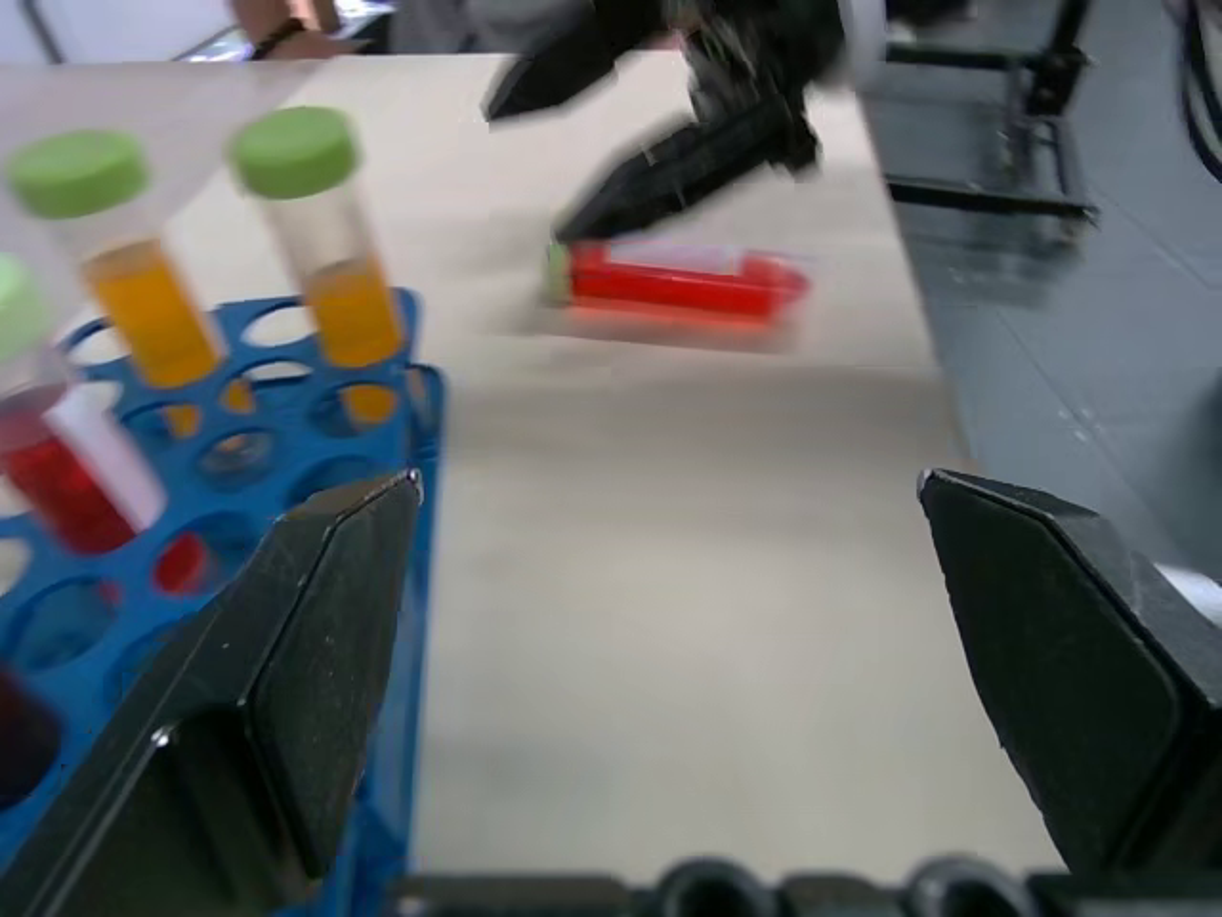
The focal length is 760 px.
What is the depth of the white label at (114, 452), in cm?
20.1
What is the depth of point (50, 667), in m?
0.186
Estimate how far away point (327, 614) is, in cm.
7.1
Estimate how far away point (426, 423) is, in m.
0.279
